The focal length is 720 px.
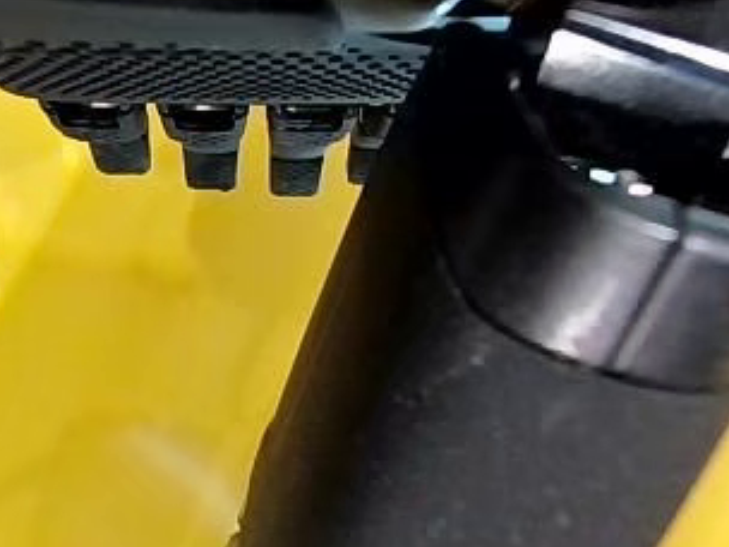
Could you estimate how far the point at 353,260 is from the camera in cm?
7.5

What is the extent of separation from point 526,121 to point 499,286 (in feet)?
0.05

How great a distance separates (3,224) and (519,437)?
34.7cm

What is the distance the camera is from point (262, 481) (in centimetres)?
9.3

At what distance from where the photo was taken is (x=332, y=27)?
6.8 centimetres

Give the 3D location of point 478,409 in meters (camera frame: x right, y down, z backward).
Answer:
(0.010, 0.012, -0.068)

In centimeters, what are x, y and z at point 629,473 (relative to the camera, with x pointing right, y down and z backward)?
(2.4, 1.8, -7.1)

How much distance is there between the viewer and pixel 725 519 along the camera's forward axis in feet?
0.35

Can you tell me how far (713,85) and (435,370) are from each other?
34mm

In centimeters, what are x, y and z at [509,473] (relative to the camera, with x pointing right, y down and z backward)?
(1.3, 1.8, -7.1)

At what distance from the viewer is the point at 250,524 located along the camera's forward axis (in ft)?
0.31

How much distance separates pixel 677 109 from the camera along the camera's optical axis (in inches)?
2.56

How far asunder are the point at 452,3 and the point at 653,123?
20 mm

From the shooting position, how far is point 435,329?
0.07 m

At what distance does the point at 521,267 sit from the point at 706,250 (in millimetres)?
14

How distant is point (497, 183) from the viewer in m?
0.06

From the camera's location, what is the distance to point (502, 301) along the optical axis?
2.50 inches

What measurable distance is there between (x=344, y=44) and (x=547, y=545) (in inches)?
2.17
